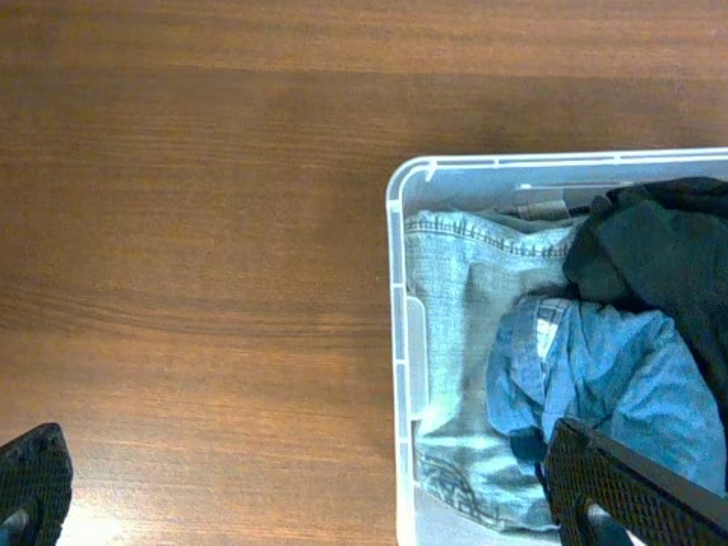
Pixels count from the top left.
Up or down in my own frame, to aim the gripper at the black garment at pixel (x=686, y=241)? To aim directly at the black garment at pixel (x=686, y=241), the end effector must shift, in its own frame, down.
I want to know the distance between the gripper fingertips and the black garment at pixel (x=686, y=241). Distance is 324 mm.
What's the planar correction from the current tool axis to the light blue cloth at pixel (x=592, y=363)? Move the gripper 183 mm to the right and 121 mm down.
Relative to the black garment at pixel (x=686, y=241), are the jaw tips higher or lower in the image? In the image, the jaw tips appear lower than the black garment at pixel (x=686, y=241).
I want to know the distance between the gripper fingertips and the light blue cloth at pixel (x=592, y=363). Distance is 291 mm.
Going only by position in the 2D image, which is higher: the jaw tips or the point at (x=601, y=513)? In the 2D image, the jaw tips appear higher than the point at (x=601, y=513).
